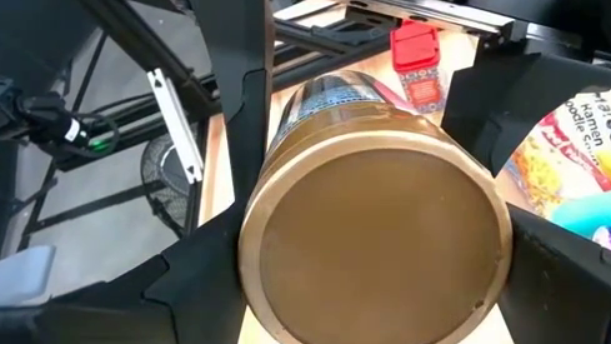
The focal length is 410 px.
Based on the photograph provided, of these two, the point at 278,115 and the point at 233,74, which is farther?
the point at 278,115

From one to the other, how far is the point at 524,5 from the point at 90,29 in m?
3.70

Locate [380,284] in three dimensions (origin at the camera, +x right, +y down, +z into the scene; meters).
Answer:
(0.016, 0.024, 0.088)

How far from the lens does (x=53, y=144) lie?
647 mm

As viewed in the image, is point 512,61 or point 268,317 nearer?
point 268,317

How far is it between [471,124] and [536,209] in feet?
0.74

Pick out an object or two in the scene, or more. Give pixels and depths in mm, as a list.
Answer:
- gold lid (370,248): 86 mm

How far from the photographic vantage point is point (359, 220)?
8.4cm

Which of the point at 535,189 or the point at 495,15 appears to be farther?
the point at 535,189

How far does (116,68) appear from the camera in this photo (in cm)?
270.5

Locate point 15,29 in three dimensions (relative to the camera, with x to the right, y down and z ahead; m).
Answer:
(-1.806, -0.893, 2.631)

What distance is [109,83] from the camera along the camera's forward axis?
263.6 cm

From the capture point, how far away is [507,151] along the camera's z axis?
4.77 inches

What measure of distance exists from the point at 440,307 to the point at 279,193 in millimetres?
44

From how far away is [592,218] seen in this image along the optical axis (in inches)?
11.19

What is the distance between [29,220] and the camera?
218.7cm

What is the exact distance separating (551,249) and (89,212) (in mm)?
2204

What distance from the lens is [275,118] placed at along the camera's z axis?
1.786ft
